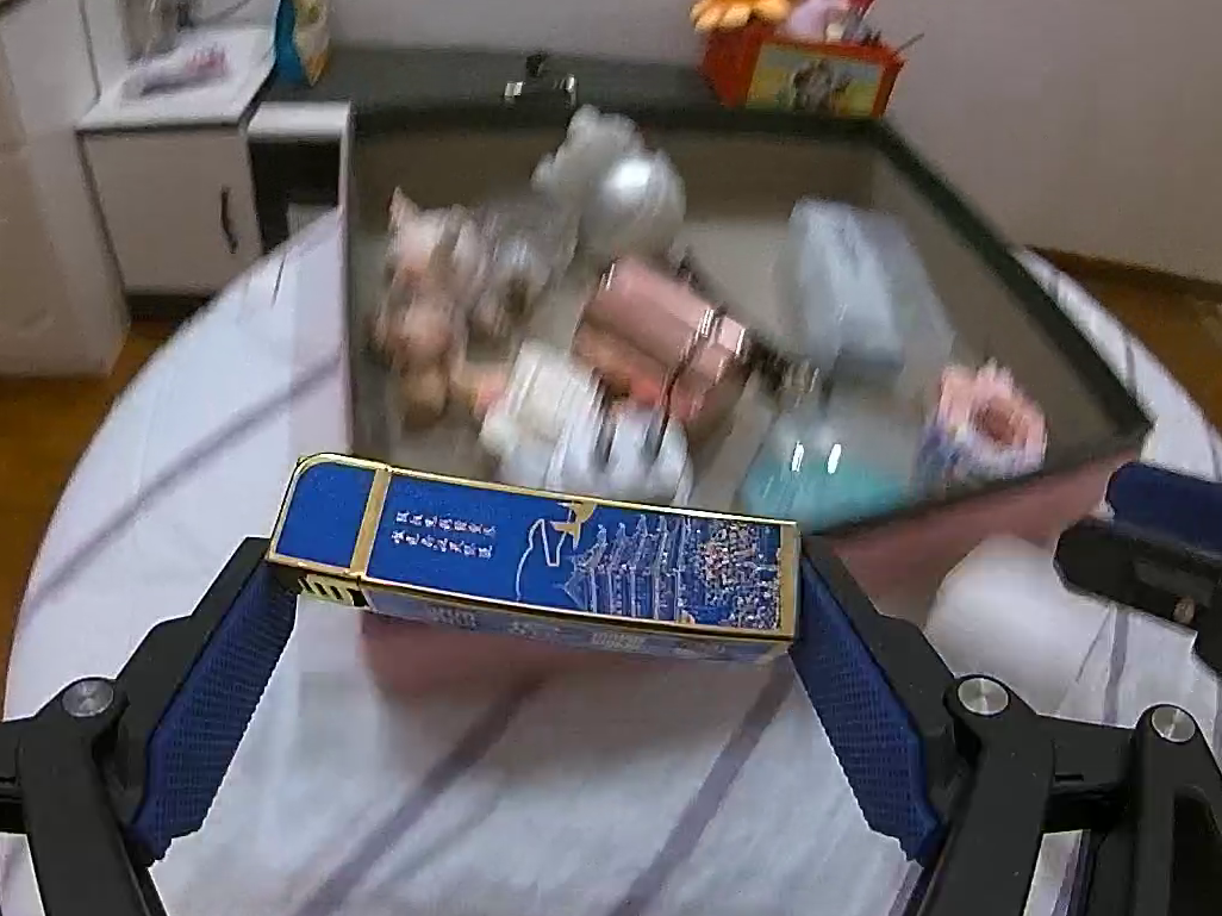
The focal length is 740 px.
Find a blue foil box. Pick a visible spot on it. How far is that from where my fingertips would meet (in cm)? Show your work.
Where the fingertips would meet: pixel (528, 542), depth ≈ 13.1 cm
Blue foil box: pixel (397, 542), depth ≈ 10.1 cm
Forward = object depth − fingertip depth = 10.1 − 13.1 = -3.0 cm
Right of the fingertips ≈ -1.9 cm
Down from the fingertips ≈ -0.8 cm
Straight-line distance = √(forward² + right² + down²) = √((-3.0)² + (-1.9)² + (-0.8)²) = 3.6 cm
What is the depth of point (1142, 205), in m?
1.586
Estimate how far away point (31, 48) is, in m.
0.819
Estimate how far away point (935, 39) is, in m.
1.314
